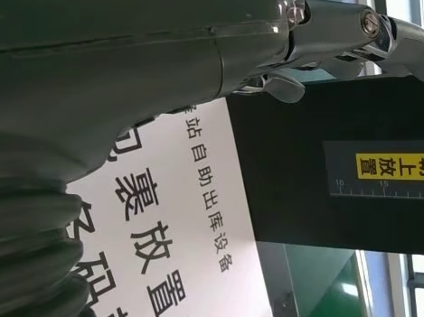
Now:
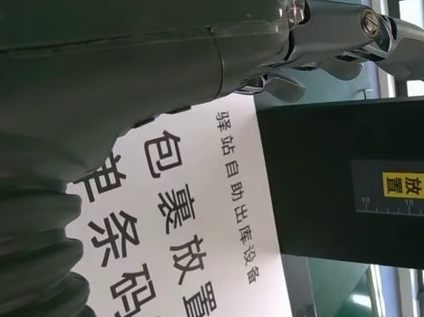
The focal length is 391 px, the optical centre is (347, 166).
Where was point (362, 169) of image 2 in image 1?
[335, 150]
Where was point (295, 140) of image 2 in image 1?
[265, 122]
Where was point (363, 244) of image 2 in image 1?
[340, 228]
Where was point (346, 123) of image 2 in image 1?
[317, 102]
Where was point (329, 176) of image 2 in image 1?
[301, 159]
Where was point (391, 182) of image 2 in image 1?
[365, 164]
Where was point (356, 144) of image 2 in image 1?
[328, 125]
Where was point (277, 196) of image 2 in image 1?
[250, 181]
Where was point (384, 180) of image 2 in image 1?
[358, 161]
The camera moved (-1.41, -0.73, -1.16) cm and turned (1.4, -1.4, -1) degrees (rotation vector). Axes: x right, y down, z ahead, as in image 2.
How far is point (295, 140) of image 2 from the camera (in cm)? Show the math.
Same point in image 1: (265, 122)
Lens distortion: small
Corrected for the turn = (265, 122) rotated by (-1.4, 1.4, 1) degrees = (276, 131)
Shift in x = 276 − 295 = -19 px
Pixels from centre = 276 − 347 = -71 px
Depth = (focal length × move right − pixels from centre × move ahead) / shift = (391 × (-1.41) − (-71) × (-1.16)) / (-19) = (-551.31 − 82.36) / (-19) = -633.67 / (-19) = 33.4 cm
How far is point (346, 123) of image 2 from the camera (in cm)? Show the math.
Same point in image 1: (317, 102)
Lens distortion: small
Corrected for the turn = (317, 102) rotated by (-1.4, 1.4, 1) degrees = (328, 111)
Shift in x = 328 − 346 = -18 px
Pixels from centre = 328 − 347 = -19 px
Depth = (focal length × move right − pixels from centre × move ahead) / shift = (391 × (-1.41) − (-19) × (-1.16)) / (-18) = (-551.31 − 22.04) / (-18) = -573.35 / (-18) = 31.9 cm
